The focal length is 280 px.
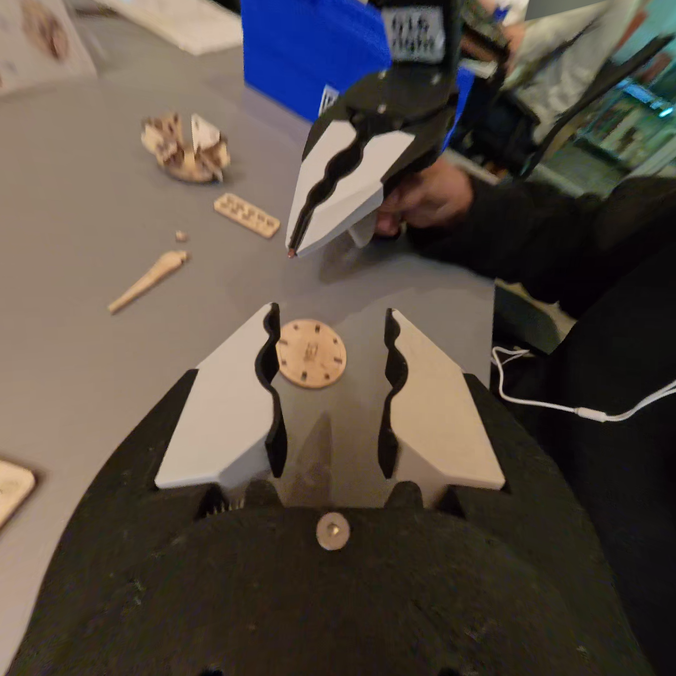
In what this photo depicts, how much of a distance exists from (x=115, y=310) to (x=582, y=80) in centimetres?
202.5

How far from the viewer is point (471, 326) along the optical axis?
278 mm

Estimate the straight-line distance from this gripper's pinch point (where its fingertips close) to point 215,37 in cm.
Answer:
56.0

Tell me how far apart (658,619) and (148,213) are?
1.241 feet

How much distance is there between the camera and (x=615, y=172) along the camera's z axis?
4.014 meters

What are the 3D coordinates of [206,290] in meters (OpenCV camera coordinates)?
(-0.092, -0.033, 0.199)

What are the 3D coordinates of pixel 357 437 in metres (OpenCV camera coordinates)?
(0.012, 0.063, 0.180)

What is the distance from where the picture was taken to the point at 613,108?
4155 mm

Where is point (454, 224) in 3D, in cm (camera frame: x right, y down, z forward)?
(11.7, -11.4, 28.4)

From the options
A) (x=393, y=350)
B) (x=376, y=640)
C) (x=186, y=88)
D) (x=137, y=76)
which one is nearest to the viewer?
(x=376, y=640)

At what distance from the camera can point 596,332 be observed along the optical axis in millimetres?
225

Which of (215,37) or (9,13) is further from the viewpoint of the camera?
(215,37)

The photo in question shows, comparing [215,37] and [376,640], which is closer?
[376,640]

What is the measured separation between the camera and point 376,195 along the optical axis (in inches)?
6.67

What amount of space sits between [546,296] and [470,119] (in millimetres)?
1627

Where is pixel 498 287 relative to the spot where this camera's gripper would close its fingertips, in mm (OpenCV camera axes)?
(246, -63, 284)

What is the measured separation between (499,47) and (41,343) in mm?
1697

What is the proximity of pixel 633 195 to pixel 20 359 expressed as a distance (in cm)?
47.1

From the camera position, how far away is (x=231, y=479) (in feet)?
0.206

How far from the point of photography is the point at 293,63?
345 mm

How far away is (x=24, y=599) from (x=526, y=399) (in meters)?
0.306

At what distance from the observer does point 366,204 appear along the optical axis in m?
0.171

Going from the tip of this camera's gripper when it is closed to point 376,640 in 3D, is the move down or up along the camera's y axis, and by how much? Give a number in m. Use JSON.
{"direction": "down", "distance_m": 0.056}

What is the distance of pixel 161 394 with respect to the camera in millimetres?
156

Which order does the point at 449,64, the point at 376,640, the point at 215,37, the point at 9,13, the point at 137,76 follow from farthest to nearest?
1. the point at 215,37
2. the point at 137,76
3. the point at 9,13
4. the point at 449,64
5. the point at 376,640

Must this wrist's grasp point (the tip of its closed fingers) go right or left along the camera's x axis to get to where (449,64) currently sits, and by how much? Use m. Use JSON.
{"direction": "right", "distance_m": 0.075}

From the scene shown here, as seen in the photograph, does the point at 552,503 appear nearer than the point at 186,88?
Yes
